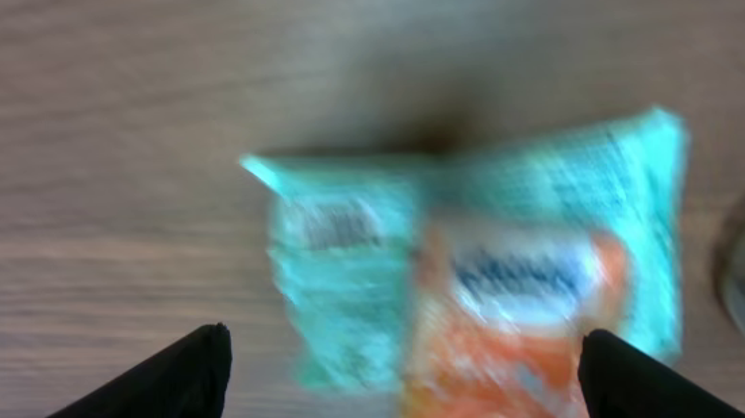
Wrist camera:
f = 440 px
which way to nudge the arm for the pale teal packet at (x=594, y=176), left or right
Right.
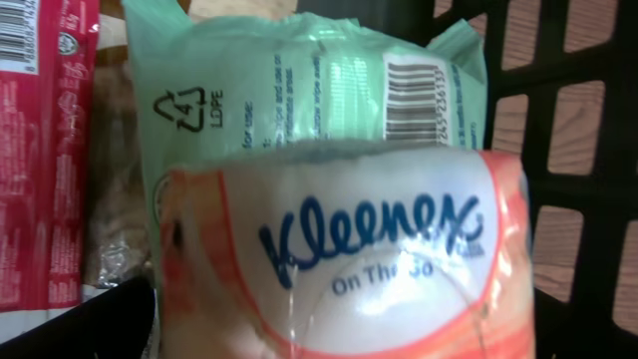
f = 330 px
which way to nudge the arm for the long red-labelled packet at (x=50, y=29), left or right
Left.
